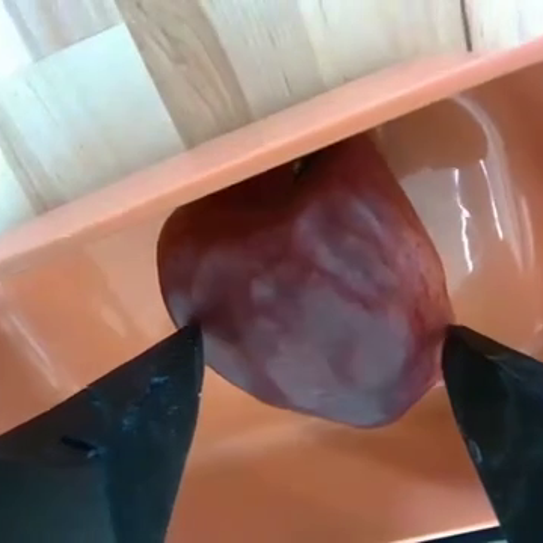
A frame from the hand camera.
Q1. I want to point straight at the orange bin near (x=533, y=196). In my camera view, up or down?
A1. Head up to aim at the orange bin near (x=533, y=196).

Q2. How far are you from the red fruit near (x=308, y=294)? Measure from the fingertips. In centimeters, please.
A2. Around 1.7 centimetres to the red fruit near (x=308, y=294).

Q3. Tell me whether the jaws would still fall short of the orange bin near (x=533, y=196) once pushed 2 centimetres along their axis. True or false?
A3. True.

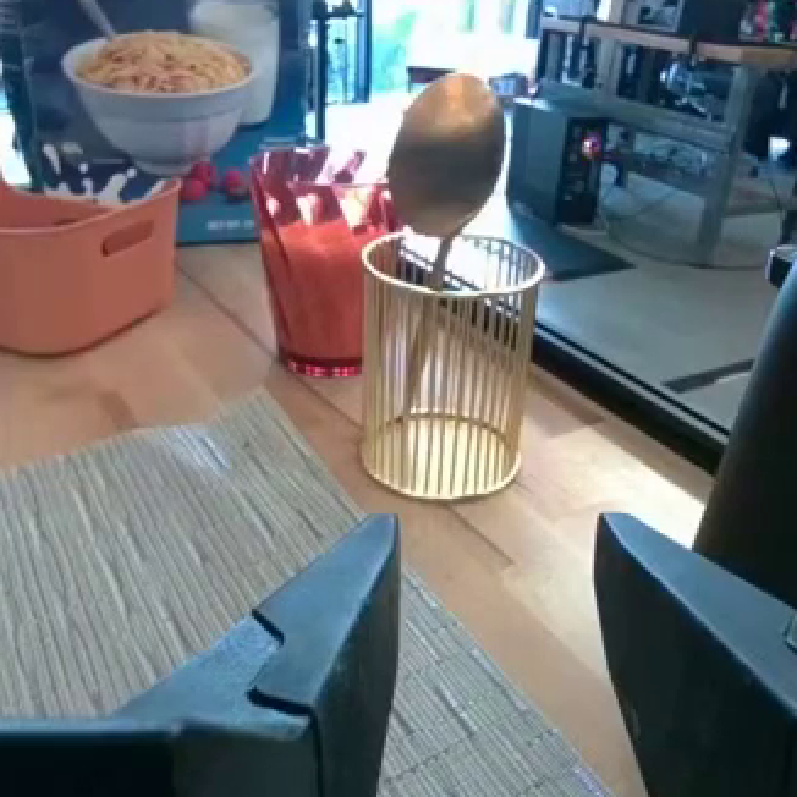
Q4. I want to point straight at the spoon near (x=451, y=152). In my camera view, up or down?
A4. Head up to aim at the spoon near (x=451, y=152).

Q5. Tell me whether the jaws would still fall short of the spoon near (x=451, y=152) once pushed 50 centimetres along their axis. True or false?
A5. False.

